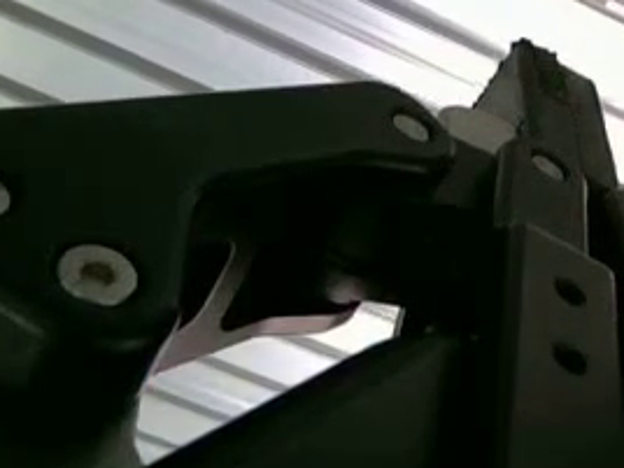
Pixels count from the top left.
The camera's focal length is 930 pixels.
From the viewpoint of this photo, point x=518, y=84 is 15.0 cm away.
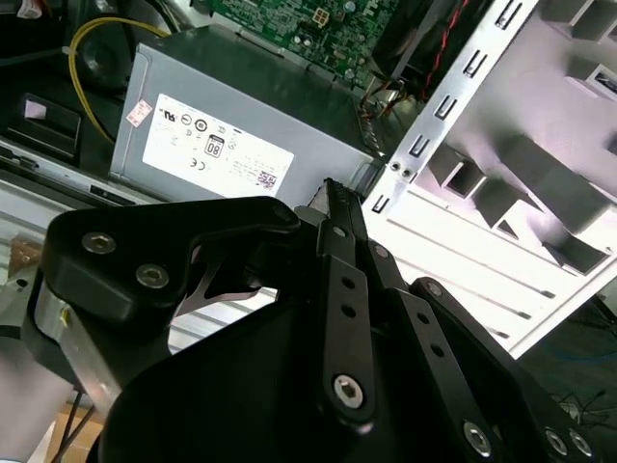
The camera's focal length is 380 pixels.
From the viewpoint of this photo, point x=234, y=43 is 28.2 cm away.
